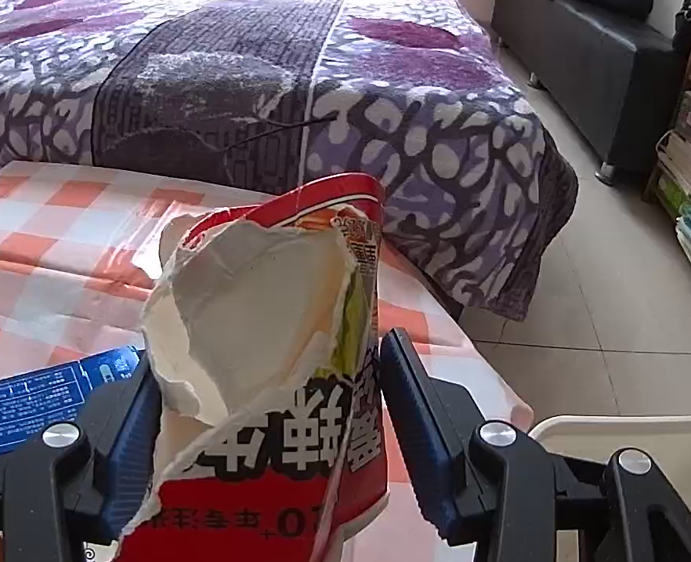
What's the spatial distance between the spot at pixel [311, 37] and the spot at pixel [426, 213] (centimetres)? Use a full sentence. The spot at pixel [426, 213] lies at a distance from the spot at pixel [311, 37] of about 34.0 centimetres.
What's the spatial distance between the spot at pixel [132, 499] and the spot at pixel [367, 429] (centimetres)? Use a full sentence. The spot at pixel [367, 429] lies at a distance from the spot at pixel [132, 499] of about 5.8 centimetres.
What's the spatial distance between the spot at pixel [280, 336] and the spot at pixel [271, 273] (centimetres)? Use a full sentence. The spot at pixel [271, 273] lies at a distance from the spot at pixel [280, 336] of about 1.4 centimetres.
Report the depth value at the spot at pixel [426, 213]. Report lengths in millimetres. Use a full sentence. Along the camera's viewing axis, the spot at pixel [426, 213] is 515 millimetres out.
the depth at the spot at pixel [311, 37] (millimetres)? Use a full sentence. The z-distance from the camera to the spot at pixel [311, 37] is 646 millimetres.
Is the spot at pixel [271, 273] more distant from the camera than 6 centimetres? yep
